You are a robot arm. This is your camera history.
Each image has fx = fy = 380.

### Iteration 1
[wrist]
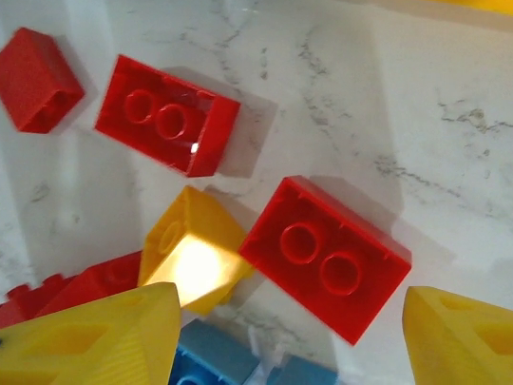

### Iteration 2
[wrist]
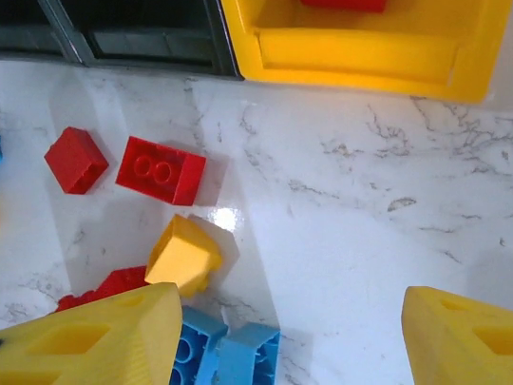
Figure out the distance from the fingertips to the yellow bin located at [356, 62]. 0.118 metres in a straight line.
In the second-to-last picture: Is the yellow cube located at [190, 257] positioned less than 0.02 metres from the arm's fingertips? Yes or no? no
